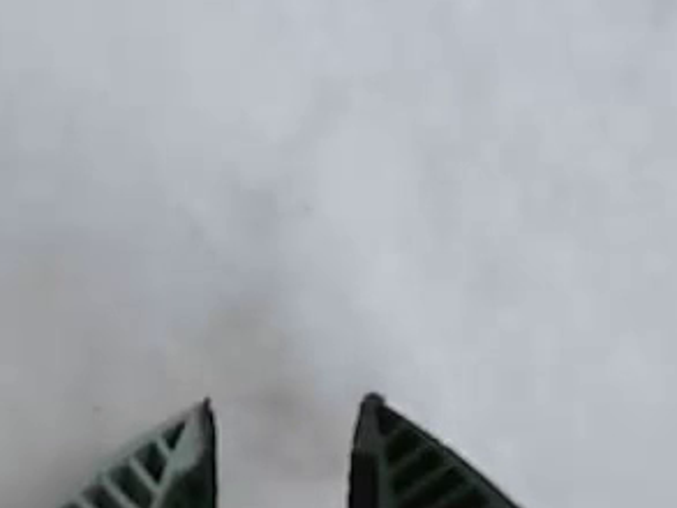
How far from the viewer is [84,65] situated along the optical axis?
0.467 ft

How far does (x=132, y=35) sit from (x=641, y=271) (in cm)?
7.6

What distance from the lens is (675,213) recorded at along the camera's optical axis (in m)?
0.14

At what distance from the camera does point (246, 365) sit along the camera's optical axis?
143 mm

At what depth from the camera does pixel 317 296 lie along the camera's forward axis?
0.14 meters

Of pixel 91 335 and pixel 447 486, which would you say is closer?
pixel 447 486

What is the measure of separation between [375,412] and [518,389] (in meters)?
0.03

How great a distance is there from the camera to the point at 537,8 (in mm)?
143

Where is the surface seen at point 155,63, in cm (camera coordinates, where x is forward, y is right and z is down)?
(14.2, -2.5, -2.6)

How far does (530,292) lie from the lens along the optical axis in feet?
0.47

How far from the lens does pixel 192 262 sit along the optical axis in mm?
143

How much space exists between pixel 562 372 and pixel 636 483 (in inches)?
0.70

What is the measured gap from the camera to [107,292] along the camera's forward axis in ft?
0.47

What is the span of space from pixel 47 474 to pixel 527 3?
92 mm

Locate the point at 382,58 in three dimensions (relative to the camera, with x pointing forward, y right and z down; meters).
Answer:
(0.143, 0.006, -0.027)

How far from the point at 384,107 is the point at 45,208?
1.92 inches

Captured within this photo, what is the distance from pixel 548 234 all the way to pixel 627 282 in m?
0.01

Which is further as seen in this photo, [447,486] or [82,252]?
[82,252]

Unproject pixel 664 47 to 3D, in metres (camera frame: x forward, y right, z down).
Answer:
(0.143, 0.044, -0.028)

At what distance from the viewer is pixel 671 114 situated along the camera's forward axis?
0.14m

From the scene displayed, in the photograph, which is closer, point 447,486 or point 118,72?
point 447,486
